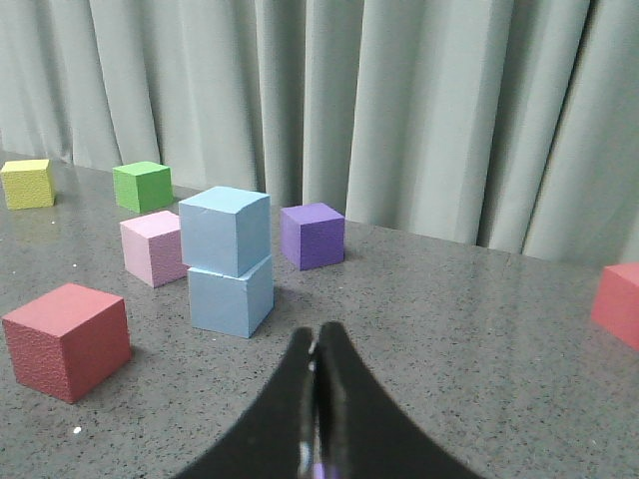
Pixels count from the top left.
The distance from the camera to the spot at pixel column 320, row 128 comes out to 28.9 inches.
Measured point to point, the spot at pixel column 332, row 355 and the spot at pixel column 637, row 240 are 25.8 inches apart.
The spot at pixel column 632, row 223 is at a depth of 24.3 inches.
